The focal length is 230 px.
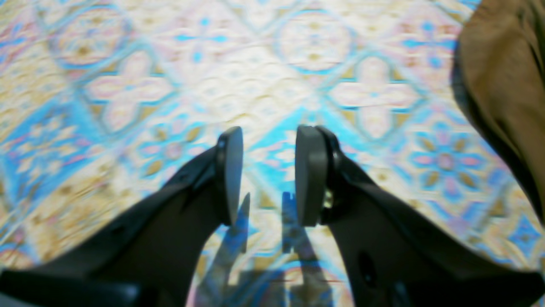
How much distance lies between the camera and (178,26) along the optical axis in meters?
0.265

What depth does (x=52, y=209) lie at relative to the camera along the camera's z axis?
0.202 meters

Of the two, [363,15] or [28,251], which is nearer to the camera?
[28,251]

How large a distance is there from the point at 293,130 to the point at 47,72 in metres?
0.276

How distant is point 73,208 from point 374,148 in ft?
0.915

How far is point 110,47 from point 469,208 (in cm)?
39.8

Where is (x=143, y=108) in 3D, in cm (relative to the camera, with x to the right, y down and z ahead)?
(-13.5, -4.9, 23.3)

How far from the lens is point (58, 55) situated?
255 millimetres

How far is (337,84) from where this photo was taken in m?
0.242

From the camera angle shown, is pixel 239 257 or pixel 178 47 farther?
pixel 178 47

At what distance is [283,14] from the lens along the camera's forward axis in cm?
27.1

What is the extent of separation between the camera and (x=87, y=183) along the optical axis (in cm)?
20.9

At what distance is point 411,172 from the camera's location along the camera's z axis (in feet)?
0.699

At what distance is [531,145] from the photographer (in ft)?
0.683

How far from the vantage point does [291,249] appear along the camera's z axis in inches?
7.56

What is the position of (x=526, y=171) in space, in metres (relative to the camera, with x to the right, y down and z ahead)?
(0.231, 0.014, 0.210)

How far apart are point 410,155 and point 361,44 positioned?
0.440ft

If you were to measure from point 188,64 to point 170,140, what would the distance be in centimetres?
8.8

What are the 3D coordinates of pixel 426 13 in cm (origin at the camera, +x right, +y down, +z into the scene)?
(17.7, -16.9, 27.1)

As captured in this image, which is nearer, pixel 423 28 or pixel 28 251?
pixel 28 251

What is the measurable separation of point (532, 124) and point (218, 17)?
341mm
